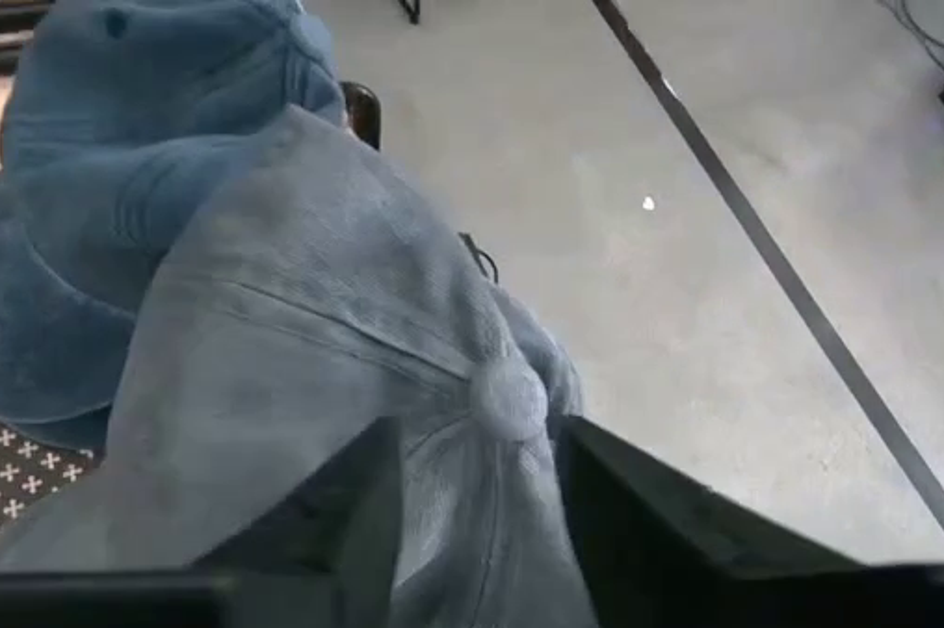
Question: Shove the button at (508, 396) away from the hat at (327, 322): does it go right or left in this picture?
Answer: right

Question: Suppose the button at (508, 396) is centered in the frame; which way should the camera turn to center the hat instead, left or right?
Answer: left

